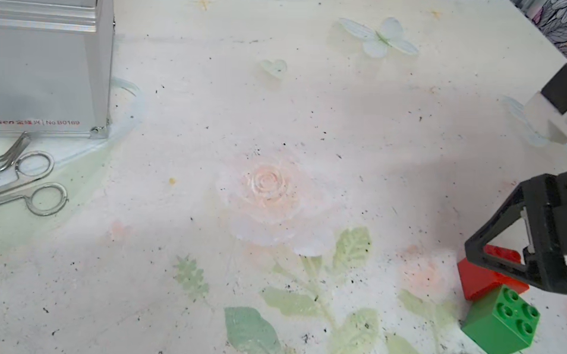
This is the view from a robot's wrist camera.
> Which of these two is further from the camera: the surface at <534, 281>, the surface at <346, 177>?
My answer is the surface at <346, 177>.
